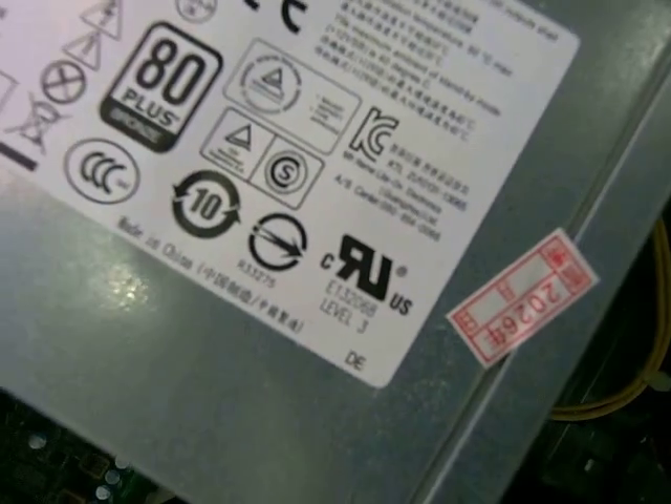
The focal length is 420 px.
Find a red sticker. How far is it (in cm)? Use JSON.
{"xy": [521, 297], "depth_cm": 4.2}
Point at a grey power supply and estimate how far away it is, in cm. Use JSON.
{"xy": [263, 411], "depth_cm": 4.2}
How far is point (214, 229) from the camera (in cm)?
4.2
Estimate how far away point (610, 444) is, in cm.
18.8
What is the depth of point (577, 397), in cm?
19.2
